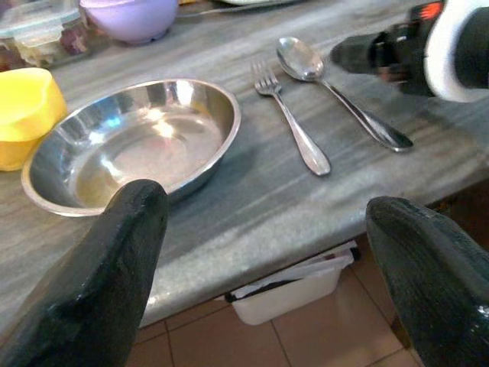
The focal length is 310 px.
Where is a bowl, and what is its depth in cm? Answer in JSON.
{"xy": [165, 131], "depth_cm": 26.7}
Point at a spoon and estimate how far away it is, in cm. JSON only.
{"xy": [301, 61], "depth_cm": 33.1}
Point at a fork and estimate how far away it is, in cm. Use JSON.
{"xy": [267, 86], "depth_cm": 31.1}
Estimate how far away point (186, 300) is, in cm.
17.5
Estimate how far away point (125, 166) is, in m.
0.26
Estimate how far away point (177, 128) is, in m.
0.27
